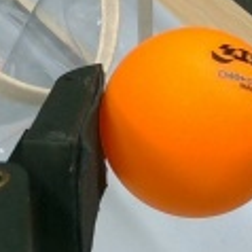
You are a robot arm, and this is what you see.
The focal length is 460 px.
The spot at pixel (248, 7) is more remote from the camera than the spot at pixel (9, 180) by 1419 millimetres.
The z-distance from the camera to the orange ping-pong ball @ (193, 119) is 81 millimetres.
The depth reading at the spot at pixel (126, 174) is 90 millimetres.
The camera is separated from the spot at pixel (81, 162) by 76 millimetres.
